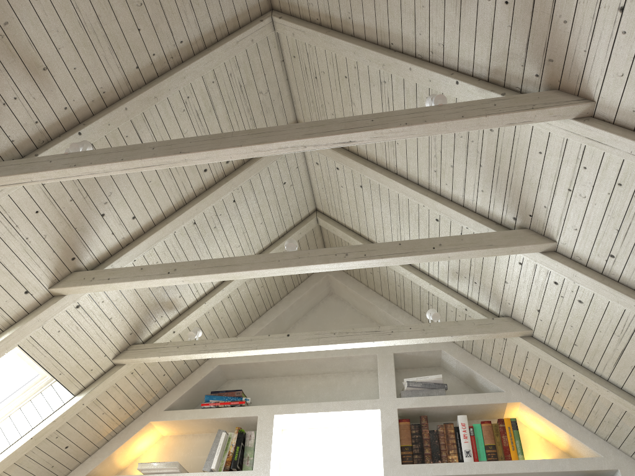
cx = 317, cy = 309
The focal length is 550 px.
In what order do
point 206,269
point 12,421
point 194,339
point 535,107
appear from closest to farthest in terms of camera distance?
1. point 535,107
2. point 206,269
3. point 12,421
4. point 194,339

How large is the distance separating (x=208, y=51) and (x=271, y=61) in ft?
1.23

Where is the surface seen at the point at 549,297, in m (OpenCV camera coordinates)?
(0.98, -0.05, 2.32)

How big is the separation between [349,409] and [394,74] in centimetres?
176

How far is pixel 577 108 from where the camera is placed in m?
1.62

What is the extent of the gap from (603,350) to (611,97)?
1128 millimetres

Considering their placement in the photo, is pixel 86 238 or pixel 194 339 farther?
pixel 194 339

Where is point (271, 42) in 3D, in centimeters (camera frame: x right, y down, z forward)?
(-21, -121, 248)

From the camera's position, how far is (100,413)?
3001 mm

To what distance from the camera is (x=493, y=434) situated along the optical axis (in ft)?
9.41

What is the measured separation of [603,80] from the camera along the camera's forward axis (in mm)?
1544

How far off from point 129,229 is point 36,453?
132 centimetres

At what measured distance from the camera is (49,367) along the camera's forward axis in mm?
2606

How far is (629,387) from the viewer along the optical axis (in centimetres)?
232

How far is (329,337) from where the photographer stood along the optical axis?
8.90ft

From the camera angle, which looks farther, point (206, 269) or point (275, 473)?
point (275, 473)

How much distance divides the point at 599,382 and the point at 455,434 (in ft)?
2.61

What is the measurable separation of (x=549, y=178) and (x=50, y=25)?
1.79 meters

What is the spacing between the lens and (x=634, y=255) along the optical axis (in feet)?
6.09

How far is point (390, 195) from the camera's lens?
2.67m

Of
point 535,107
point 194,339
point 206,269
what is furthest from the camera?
point 194,339

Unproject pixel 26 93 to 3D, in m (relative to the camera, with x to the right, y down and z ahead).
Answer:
(-1.02, -0.75, 1.91)

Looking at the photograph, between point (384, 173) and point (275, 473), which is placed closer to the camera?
point (384, 173)
